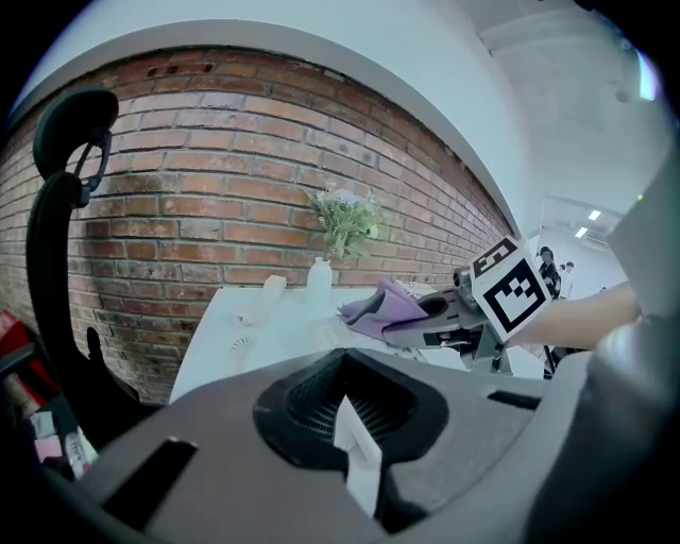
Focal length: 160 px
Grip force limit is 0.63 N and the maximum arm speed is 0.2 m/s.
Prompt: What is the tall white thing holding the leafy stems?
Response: A white vase

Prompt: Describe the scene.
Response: A wide-angle gripper camera looks over a white table against a red brick wall, with flowers in a white vase on it. Another gripper with black-and-white markers is at a purple cloth on the right, with an arm behind it. A black office chair stands on the left, and people are visible in the far background.

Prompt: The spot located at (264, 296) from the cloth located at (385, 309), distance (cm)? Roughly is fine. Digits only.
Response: 30

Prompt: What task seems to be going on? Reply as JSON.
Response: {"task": "handling a purple cloth at a white table with a hand-held gripper"}

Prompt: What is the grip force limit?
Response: The grip force limit is 0.63 N.

